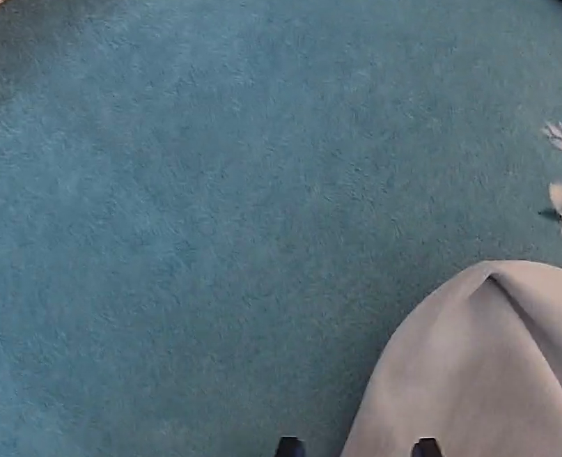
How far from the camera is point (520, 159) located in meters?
0.17

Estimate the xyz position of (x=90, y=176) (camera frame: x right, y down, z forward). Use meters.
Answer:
(-0.068, -0.022, 0.143)

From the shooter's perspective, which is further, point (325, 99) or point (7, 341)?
point (325, 99)

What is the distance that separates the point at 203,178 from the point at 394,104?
8.3 centimetres

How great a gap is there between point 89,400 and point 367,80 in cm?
15.9

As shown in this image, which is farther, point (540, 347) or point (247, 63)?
point (247, 63)

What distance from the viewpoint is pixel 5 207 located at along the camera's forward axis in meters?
0.14

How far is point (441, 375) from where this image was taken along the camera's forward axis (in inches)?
4.99

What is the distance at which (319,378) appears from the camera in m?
0.13

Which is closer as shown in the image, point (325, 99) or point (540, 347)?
point (540, 347)

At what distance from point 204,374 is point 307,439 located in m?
0.04

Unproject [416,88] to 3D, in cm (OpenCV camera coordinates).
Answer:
(5.6, -6.4, 17.5)

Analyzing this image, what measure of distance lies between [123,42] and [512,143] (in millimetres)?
176

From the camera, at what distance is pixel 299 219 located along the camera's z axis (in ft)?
0.48

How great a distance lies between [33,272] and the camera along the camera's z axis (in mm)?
130

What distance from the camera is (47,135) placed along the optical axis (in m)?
0.14

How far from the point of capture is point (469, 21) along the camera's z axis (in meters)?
0.20
